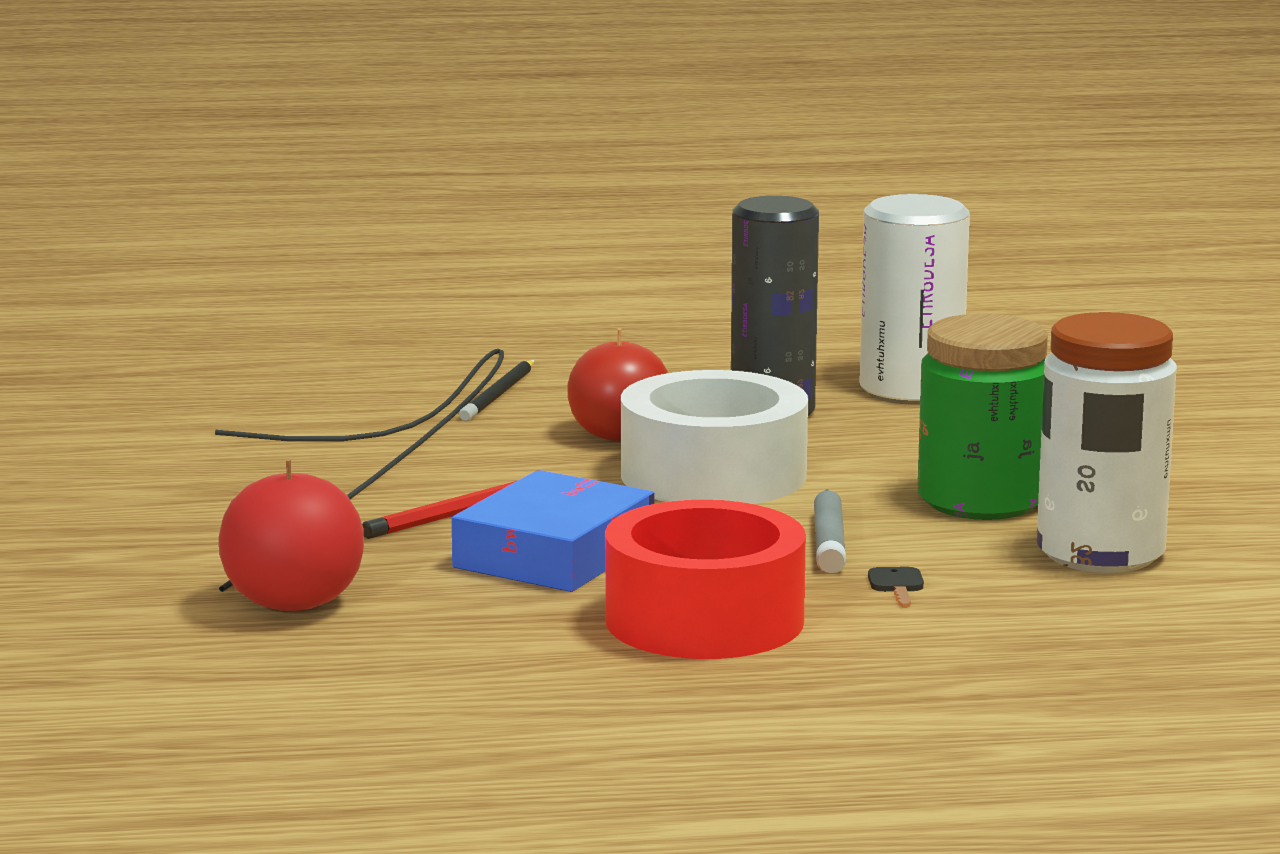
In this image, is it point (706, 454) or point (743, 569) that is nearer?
point (743, 569)

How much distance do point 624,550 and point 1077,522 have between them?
25.9 centimetres

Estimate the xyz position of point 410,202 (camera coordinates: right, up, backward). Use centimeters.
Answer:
(-18.3, 17.9, -238.1)

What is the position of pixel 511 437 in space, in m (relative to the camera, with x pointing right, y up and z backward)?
(-0.078, -0.006, -1.816)

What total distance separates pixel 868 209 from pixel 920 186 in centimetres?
57.8

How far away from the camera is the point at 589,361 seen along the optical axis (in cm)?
178.9

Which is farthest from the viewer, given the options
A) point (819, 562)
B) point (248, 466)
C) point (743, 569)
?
point (248, 466)

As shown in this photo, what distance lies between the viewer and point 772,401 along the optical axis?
1.750 m

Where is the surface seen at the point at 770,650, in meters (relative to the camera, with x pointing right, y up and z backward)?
(0.065, -0.112, -1.494)

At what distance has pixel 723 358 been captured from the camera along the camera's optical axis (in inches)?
77.68

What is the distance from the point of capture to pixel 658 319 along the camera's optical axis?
6.763 feet

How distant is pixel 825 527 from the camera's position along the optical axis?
162.0 cm

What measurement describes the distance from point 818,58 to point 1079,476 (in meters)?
1.420

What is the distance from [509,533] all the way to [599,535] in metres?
0.048

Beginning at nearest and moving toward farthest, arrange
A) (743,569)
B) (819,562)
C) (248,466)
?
(743,569) < (819,562) < (248,466)

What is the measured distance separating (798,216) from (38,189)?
0.856 meters

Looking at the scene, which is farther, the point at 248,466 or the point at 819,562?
the point at 248,466

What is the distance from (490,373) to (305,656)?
0.473 metres

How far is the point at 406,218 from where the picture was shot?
233.1 cm

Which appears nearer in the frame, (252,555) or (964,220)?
(252,555)

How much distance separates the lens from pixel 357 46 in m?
3.001

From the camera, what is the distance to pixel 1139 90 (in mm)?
2797

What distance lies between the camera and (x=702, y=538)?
1.558m
